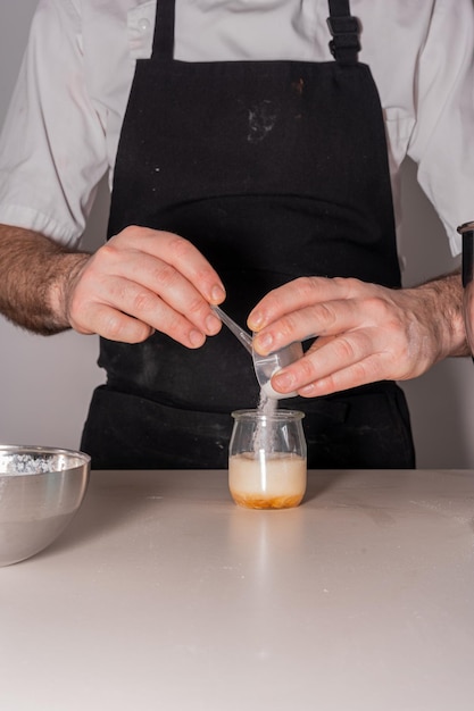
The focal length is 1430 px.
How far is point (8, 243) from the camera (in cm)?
156.2
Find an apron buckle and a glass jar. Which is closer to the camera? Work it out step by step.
Apron buckle: at (344, 36), depth ≈ 155.2 cm
Glass jar: at (267, 459), depth ≈ 120.3 cm
Comparison: 120.3 < 155.2
Closer to the camera: glass jar
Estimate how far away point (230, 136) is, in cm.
152.3
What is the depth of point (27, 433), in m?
2.03
